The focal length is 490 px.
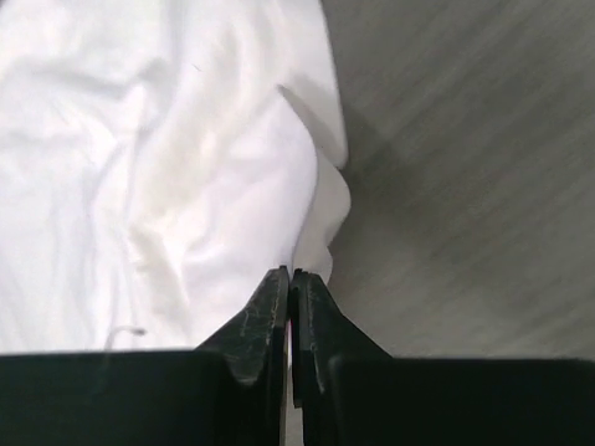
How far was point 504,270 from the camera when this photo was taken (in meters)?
0.20

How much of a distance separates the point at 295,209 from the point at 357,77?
65 millimetres

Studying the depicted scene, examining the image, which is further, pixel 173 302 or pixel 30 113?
pixel 30 113

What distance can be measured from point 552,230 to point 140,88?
0.23 m

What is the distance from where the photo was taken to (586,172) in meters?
0.18

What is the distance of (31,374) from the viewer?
3.4cm

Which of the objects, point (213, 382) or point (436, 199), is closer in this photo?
point (213, 382)

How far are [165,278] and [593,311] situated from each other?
8.52 inches

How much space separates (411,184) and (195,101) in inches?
4.56

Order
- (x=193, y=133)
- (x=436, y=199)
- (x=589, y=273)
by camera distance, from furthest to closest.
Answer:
(x=193, y=133)
(x=436, y=199)
(x=589, y=273)

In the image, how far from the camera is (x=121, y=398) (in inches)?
1.29

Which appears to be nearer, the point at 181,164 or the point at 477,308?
the point at 477,308

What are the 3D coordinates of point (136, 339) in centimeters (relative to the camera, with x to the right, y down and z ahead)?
(-10.9, 7.9, 32.7)

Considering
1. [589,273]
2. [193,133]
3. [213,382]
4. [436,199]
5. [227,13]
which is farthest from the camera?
[193,133]

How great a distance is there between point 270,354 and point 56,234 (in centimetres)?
32.4

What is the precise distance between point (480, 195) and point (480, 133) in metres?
0.03

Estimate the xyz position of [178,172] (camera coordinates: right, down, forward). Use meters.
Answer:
(-0.064, -0.027, 0.262)

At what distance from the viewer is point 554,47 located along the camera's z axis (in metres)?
0.17

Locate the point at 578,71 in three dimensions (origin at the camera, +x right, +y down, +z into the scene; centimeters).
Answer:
(10.1, -5.5, 17.3)

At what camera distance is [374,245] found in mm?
228

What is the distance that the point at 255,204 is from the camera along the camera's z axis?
0.795ft

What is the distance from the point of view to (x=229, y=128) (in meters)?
0.25

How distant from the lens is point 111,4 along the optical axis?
28.4cm
